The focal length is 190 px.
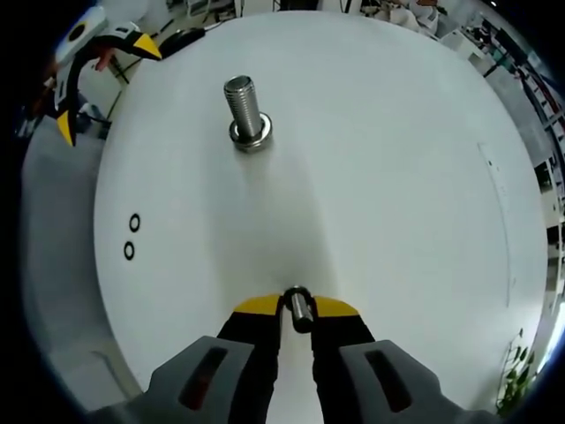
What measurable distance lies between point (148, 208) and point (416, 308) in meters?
0.268

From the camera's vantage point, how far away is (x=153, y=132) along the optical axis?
16.4 centimetres

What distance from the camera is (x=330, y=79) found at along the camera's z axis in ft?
0.580

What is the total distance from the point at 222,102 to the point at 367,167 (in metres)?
0.164

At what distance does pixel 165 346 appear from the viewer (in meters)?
0.118

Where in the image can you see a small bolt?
(300, 307)

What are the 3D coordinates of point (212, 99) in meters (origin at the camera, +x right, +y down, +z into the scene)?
(-0.087, -0.133, 0.171)

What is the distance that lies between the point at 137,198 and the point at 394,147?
0.267m

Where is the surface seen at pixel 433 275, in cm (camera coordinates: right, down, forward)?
(13.6, 5.6, 13.2)

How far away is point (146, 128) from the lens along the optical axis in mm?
166

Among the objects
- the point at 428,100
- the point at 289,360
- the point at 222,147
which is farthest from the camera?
the point at 428,100

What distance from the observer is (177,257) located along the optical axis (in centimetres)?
13.6

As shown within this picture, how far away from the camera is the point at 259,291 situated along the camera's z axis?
0.132m

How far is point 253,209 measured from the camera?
0.145 metres

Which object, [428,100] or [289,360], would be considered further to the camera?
[428,100]

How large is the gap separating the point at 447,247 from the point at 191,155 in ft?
0.882

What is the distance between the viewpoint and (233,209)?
14.5 cm

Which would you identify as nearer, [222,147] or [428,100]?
[222,147]
